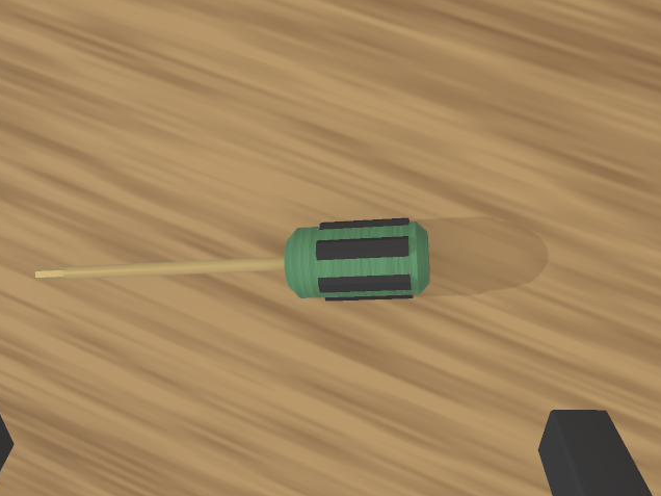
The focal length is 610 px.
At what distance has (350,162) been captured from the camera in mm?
186

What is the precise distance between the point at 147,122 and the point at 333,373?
0.100 metres

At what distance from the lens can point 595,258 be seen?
17.5 centimetres

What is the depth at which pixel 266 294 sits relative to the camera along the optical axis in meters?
0.192

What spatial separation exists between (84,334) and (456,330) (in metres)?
0.122

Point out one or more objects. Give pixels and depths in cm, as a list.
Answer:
- screwdriver (313, 262): 16.7 cm

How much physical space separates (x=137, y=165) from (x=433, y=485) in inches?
5.40

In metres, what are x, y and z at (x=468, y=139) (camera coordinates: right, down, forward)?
(0.041, -0.032, 0.179)

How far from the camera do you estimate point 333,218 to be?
18.7cm

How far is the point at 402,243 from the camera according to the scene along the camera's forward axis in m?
0.162

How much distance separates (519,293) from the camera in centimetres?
17.9

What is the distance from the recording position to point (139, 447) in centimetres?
20.2

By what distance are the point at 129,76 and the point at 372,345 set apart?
11.6 cm

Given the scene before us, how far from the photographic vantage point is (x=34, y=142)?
204 mm

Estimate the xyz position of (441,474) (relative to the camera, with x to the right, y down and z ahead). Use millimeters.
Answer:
(34, 69, 185)
